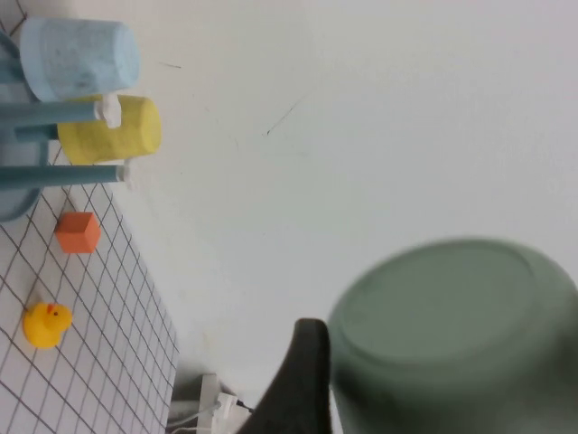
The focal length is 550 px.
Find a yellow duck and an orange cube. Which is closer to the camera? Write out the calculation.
Yellow duck: pixel (45, 324), depth ≈ 56.5 cm
Orange cube: pixel (78, 231), depth ≈ 63.6 cm
Depths: 56.5 < 63.6
Closer: yellow duck
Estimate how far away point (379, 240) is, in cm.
84.9
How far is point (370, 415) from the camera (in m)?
0.08
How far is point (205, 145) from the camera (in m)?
0.75
